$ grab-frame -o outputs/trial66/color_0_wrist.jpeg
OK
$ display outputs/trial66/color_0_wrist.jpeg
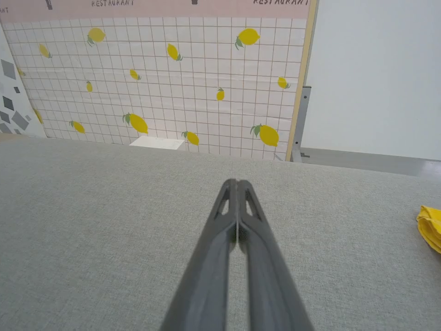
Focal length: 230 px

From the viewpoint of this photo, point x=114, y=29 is 33.7in away.
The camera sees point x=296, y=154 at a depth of 41.2in.
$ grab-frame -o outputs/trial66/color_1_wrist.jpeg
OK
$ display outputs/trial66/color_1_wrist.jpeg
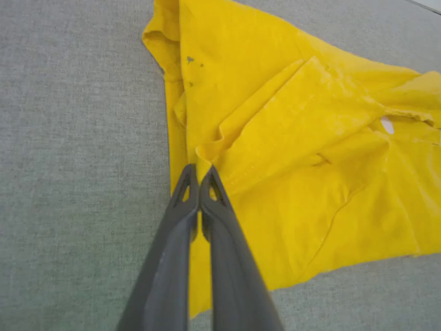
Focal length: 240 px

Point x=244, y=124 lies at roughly 5.1in from the camera.
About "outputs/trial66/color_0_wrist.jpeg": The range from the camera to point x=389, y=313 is 7.7in.
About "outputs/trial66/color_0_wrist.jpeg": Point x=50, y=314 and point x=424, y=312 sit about 13.4in from each other.
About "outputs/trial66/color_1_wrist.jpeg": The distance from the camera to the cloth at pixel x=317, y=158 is 6.1in.
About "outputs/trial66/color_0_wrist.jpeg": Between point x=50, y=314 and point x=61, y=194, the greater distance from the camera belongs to point x=61, y=194.
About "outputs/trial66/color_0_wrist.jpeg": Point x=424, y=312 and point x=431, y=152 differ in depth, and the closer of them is point x=424, y=312.
